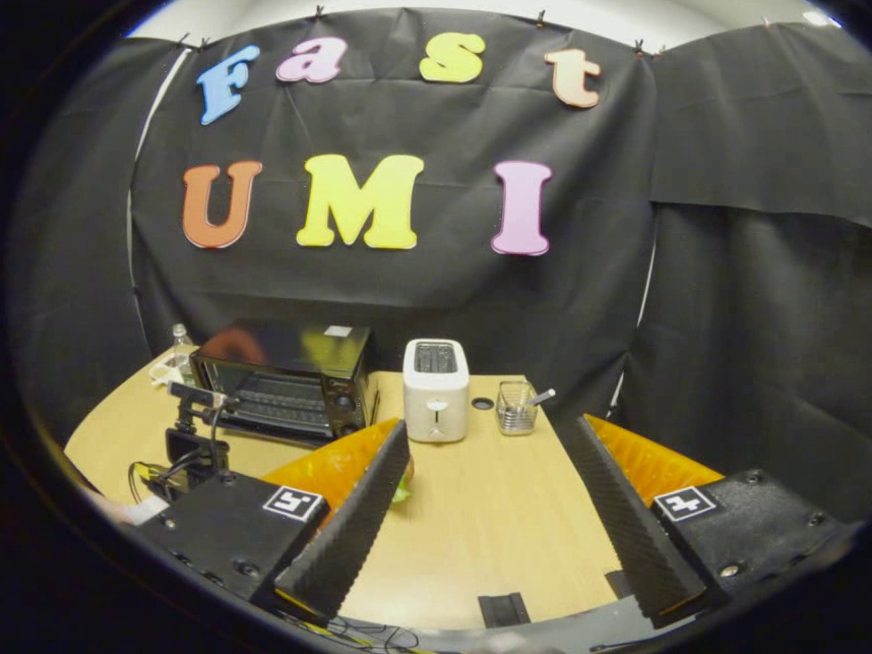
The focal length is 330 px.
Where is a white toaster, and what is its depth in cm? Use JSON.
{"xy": [433, 354], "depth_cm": 67.0}
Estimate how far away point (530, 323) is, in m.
1.001
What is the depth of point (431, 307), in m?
0.942
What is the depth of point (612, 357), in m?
1.083
